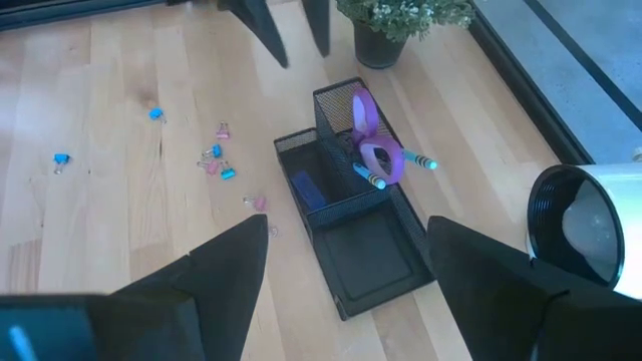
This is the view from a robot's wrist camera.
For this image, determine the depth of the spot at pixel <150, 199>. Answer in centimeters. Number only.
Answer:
38.3
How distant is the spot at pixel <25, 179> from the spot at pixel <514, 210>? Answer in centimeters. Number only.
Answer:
58.6
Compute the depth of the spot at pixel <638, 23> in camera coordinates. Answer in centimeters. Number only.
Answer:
171.7
